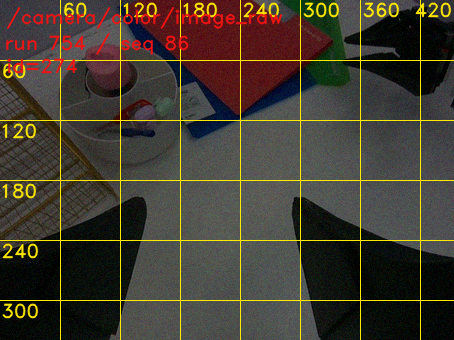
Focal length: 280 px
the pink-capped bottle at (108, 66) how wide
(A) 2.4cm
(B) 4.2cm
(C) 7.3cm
B
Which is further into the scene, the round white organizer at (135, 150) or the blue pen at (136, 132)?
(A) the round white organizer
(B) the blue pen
A
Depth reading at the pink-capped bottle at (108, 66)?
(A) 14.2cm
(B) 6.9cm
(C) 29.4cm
C
